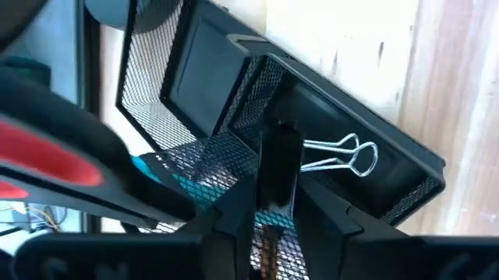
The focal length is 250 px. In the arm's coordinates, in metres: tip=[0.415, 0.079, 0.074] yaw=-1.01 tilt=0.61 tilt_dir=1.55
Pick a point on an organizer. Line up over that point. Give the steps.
Organizer: at (214, 84)
Spot straight below the gripper: (322, 166)
Offset right in the image ≈ -0.090 m
Offset up in the image ≈ 0.066 m
Image right, in the arm's axes = (cos(yaw), sin(yaw)) = (cos(-1.01), sin(-1.01)) = (0.532, -0.847)
Image up, in the arm's axes = (-sin(yaw), cos(yaw)) = (0.847, 0.532)
Move = offset right × image right + offset up × image up = -0.090 × (0.532, -0.847) + 0.066 × (0.847, 0.532) = (0.008, 0.111) m
New position = tip + move = (0.415, 0.079) + (0.008, 0.111) = (0.423, 0.190) m
Length of the move = √(0.008² + 0.111²) = 0.111 m
Lined up before the move (within 0.02 m)? 0.111 ≥ 0.02, so no
